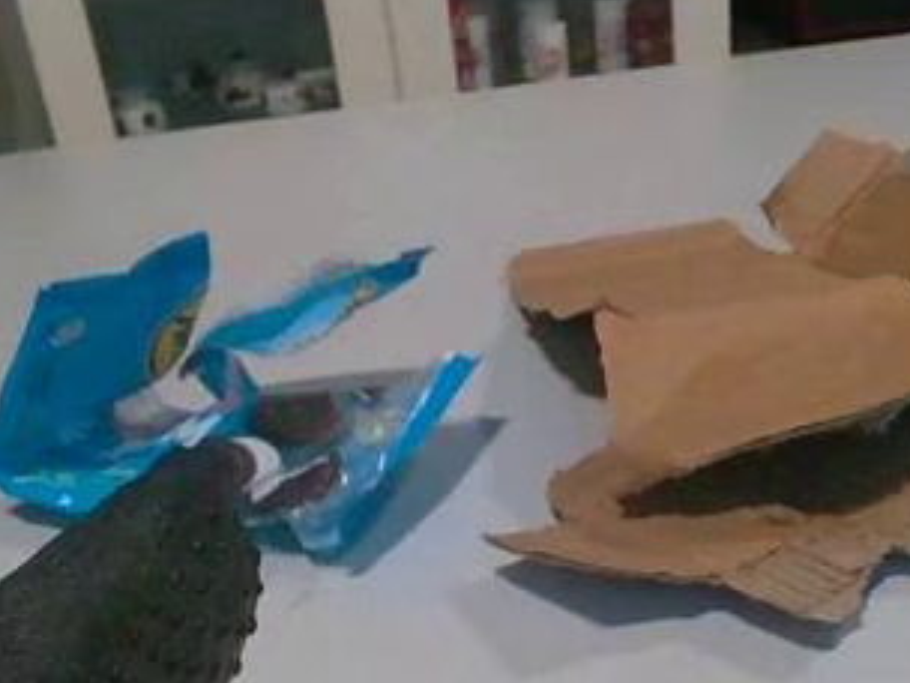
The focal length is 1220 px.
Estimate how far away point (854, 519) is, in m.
0.276
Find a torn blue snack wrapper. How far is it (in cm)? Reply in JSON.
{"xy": [112, 384], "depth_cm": 33.6}
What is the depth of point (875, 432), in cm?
29.7
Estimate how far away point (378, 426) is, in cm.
33.1
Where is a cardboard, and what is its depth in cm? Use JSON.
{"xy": [809, 399], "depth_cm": 27.6}
